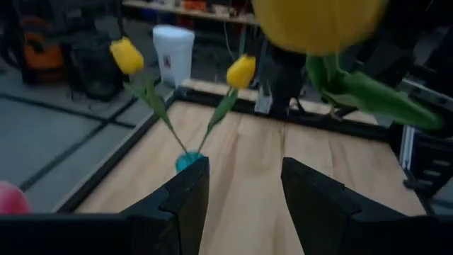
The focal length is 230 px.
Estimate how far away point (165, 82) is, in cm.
265.9
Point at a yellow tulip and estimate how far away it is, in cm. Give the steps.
Location: (241, 70)
Endpoints: (236, 88), (245, 54)
Size in the image = √((245 − 236)² + (88 − 54)²) = 35 px
Real size ≈ 4.5 cm
Depth = focal length × real size ÷ size in the image = 230 × 4.5 ÷ 35 = 29.6 cm
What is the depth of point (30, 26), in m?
2.277
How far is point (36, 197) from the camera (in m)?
1.387
